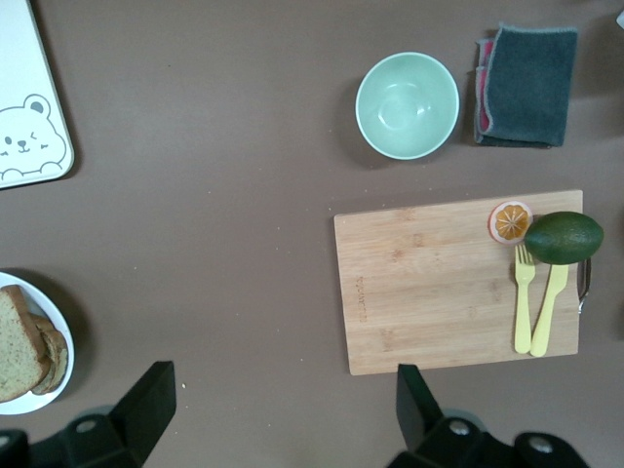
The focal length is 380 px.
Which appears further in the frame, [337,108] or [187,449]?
[187,449]

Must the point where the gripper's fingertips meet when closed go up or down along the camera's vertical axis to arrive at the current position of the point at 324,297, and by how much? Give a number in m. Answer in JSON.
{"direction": "down", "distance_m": 0.030}

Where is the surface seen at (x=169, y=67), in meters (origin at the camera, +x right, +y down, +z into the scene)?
(-0.189, -0.219, 0.488)

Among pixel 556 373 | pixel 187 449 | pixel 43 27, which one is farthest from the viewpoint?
pixel 187 449

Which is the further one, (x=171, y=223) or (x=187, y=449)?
(x=187, y=449)

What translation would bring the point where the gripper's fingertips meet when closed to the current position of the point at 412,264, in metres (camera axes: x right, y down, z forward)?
(0.146, -0.020, 0.353)

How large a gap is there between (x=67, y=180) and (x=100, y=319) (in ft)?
0.679

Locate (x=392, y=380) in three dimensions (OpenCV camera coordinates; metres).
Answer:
(0.118, 0.219, 0.567)

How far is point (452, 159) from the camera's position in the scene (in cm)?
50.2

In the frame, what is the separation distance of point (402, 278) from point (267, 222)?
0.660ft

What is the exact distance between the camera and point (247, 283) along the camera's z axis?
543 mm

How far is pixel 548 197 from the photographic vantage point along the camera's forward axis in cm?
49.6

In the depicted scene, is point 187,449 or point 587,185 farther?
point 187,449

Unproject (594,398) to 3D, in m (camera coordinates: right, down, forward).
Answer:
(0.422, 0.245, 0.563)

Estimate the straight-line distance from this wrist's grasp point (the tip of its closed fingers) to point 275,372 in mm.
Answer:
435

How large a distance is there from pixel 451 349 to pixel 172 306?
412 millimetres

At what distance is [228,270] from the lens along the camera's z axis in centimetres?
54.0

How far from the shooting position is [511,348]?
538mm

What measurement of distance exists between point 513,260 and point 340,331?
0.851ft

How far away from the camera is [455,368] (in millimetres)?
559

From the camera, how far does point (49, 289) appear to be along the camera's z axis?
553 millimetres

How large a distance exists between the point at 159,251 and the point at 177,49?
0.892ft

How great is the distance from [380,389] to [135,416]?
0.512 meters

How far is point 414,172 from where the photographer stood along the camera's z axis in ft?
1.661

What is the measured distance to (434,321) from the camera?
0.532 metres

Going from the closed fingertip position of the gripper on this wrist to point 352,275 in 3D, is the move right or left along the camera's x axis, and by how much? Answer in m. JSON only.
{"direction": "right", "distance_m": 0.063}

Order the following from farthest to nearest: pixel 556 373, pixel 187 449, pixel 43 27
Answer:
pixel 187 449, pixel 556 373, pixel 43 27
